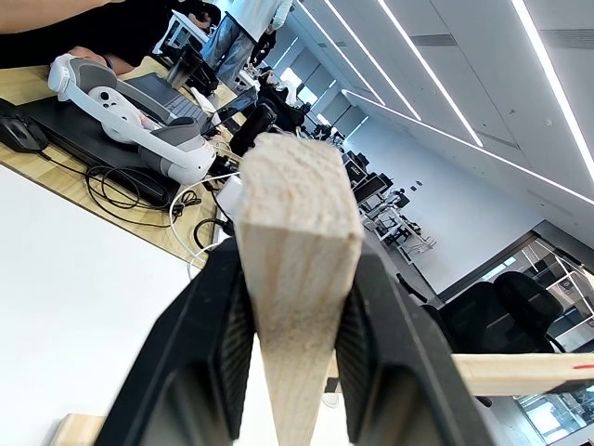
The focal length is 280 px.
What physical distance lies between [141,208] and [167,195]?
5.6 cm

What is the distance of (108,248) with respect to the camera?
1.280ft

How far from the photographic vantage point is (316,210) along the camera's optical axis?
0.061 metres

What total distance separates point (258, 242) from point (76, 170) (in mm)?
523

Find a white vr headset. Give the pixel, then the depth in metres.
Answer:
[120,112], 0.528 metres

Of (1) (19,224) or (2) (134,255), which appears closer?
(1) (19,224)

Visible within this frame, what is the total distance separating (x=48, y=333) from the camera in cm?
27.3

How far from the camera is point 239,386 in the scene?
0.068 m

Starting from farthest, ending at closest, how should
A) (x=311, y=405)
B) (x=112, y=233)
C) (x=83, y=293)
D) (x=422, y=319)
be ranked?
(x=112, y=233) > (x=83, y=293) > (x=311, y=405) > (x=422, y=319)

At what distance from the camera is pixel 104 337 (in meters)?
0.306

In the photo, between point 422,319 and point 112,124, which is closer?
point 422,319

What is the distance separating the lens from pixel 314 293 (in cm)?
6.6

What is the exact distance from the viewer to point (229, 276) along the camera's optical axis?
67mm

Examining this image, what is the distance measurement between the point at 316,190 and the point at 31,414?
313 millimetres

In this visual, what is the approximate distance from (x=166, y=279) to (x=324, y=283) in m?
0.418

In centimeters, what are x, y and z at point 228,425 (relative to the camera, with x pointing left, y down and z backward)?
(1.5, 4.4, -6.3)

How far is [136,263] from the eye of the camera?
40.7cm

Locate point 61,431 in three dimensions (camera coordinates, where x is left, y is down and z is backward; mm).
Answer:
(189, 163, -224)
